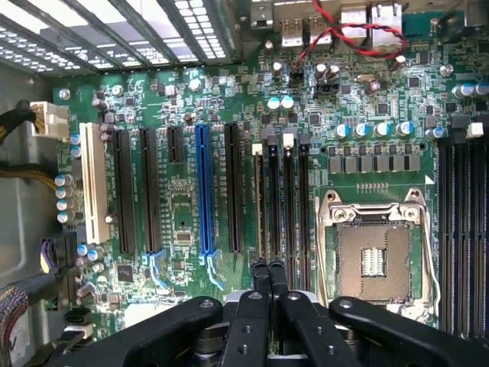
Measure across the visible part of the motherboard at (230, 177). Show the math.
True size ≈ 26.9 cm
Endpoints: (58, 184), (438, 169)
Apparent size = sqrt((438 - 58)^2 + (184 - 169)^2) = 380 px
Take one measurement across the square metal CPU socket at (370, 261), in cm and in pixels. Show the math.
True size ≈ 4.7 cm
Endpoints: (339, 261), (408, 261)
Apparent size = 408 - 339 = 69 px
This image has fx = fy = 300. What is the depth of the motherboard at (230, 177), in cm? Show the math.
Depth = focal length * true size / apparent size = 300 * 26.9 / 380 = 21.2 cm
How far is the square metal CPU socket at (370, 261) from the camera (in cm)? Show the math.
Depth = focal length * true size / apparent size = 300 * 4.7 / 69 = 20.4 cm
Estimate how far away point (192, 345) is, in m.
0.10
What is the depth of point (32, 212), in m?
0.21
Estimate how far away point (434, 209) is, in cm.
20.4
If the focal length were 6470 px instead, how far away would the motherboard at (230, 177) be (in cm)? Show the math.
Depth = focal length * true size / apparent size = 6470 * 26.9 / 380 = 458.0 cm
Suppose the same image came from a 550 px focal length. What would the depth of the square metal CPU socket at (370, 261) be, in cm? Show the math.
Depth = focal length * true size / apparent size = 550 * 4.7 / 69 = 37.5 cm
